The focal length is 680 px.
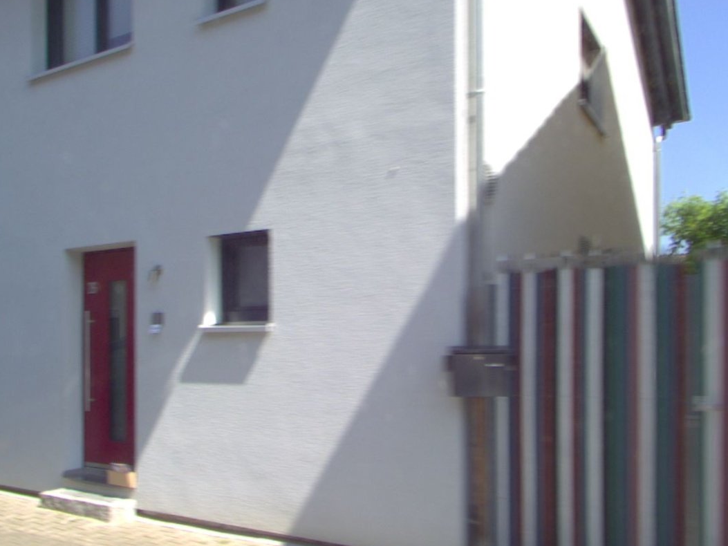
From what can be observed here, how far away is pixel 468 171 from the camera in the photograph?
4.67 m

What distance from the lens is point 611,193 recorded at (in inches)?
362

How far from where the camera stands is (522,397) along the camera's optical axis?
451 centimetres

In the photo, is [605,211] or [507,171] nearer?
[507,171]

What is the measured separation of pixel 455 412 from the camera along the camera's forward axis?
14.6 ft

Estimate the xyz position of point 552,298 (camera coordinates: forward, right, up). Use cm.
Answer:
(449, 123, -17)

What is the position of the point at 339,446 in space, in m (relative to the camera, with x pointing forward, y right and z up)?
(4.87, -0.18, -1.22)

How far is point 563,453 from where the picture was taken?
4332 mm

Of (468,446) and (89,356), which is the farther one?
(89,356)

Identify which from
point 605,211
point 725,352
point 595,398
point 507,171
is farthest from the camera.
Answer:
point 605,211

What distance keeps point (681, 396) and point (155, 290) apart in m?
4.24

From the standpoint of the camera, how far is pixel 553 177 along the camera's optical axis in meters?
6.57

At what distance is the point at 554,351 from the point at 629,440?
2.30 feet

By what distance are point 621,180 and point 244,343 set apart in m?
6.74

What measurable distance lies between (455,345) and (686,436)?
1.48 m

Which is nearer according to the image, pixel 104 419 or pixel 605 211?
pixel 104 419

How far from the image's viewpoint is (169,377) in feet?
19.0

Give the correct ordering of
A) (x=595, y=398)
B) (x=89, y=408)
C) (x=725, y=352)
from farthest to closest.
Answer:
1. (x=89, y=408)
2. (x=595, y=398)
3. (x=725, y=352)

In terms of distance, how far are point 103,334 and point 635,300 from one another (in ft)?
15.8

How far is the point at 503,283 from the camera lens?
469cm

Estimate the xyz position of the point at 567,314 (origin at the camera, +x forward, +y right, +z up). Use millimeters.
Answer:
(4405, 1304, -260)

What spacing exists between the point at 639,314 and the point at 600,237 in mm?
4467

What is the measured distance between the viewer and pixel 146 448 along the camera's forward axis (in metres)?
5.84
